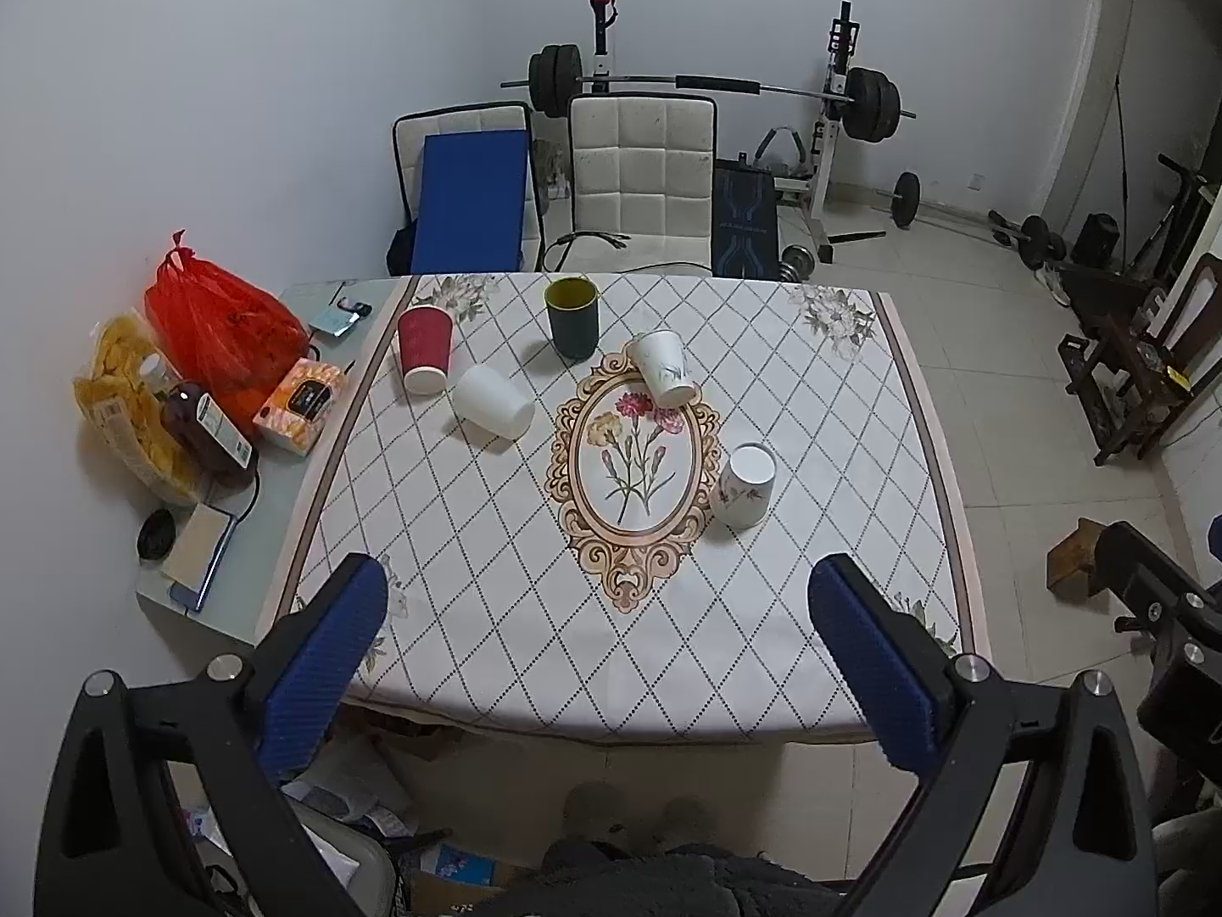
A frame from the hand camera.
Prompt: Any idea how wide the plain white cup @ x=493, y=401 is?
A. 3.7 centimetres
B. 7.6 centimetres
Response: B

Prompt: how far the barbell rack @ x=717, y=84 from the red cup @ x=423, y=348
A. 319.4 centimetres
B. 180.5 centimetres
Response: B

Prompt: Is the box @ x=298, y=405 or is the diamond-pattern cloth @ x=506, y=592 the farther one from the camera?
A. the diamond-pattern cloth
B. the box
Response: B

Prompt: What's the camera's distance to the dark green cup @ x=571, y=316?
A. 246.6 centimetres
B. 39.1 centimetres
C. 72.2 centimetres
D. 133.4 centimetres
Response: C

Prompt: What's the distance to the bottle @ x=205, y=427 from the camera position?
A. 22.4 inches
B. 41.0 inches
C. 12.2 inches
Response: A

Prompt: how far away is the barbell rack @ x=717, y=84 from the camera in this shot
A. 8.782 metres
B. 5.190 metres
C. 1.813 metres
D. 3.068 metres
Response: C

